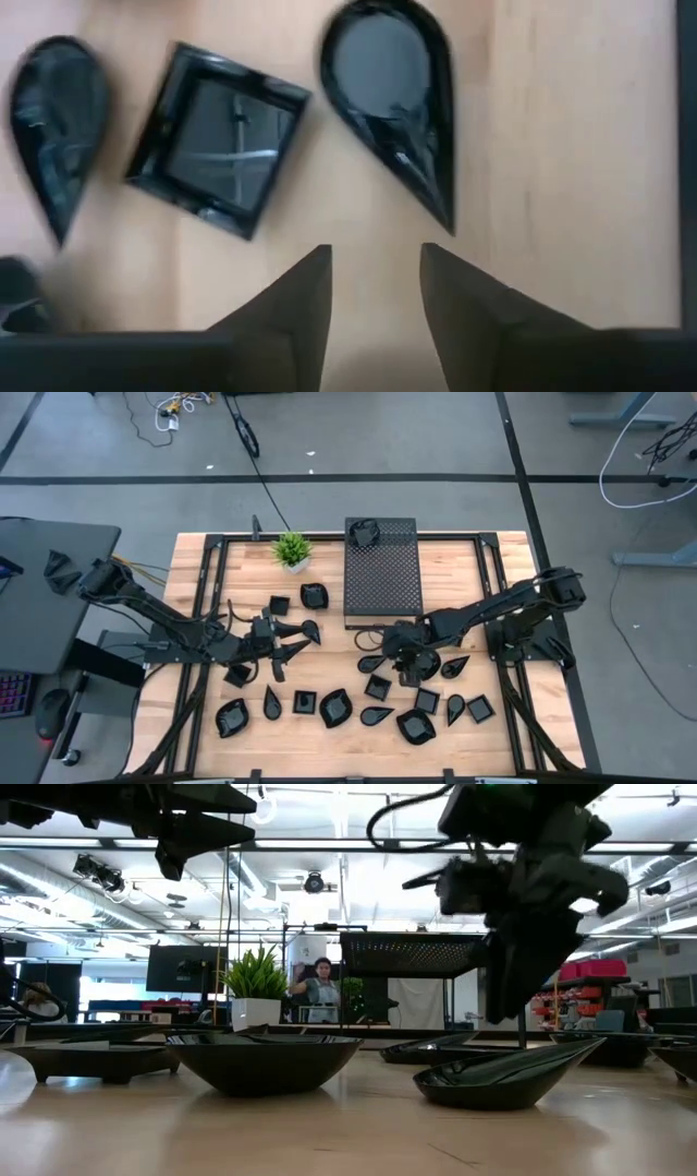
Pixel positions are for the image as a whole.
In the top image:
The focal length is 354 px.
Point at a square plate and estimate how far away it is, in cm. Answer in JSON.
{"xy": [218, 138], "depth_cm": 14.9}
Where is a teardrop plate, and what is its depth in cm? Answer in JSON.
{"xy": [393, 98], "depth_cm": 13.1}
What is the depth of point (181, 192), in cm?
14.8
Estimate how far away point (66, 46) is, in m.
0.160
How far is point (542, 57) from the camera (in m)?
0.135
